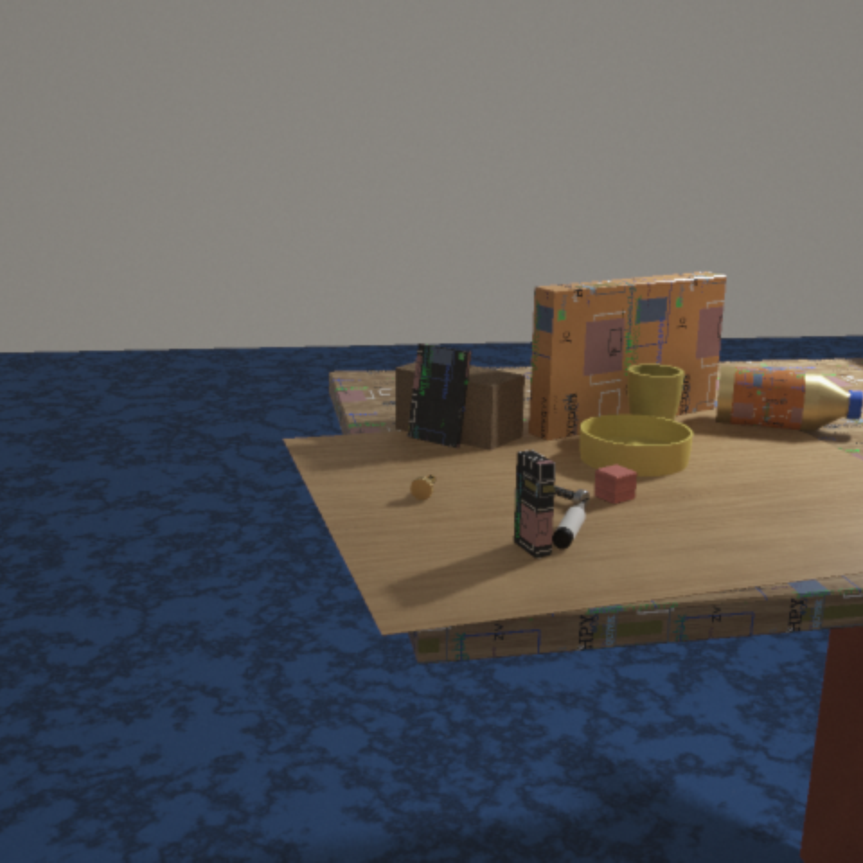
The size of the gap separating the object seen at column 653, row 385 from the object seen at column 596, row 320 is 1.2 cm.
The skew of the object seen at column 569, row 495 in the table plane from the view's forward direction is 45 degrees.
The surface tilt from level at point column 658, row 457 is 88 degrees.
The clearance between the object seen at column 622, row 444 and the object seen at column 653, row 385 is 0.6 cm.
